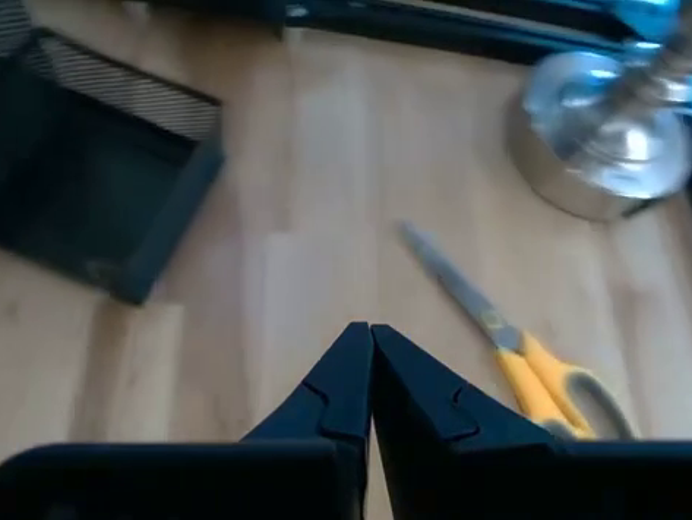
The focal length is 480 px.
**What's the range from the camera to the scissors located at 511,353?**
27.5 cm.

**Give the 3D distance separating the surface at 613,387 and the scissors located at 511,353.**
They're about 7.3 cm apart.

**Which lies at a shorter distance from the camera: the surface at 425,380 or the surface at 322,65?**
Should be the surface at 425,380.

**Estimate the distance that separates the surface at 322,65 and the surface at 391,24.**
Estimated: 6.4 cm.

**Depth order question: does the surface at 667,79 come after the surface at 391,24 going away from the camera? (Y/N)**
N.

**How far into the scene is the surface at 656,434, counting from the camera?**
28.5 cm, roughly.

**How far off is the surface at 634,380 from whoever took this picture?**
I'd say 29.6 cm.

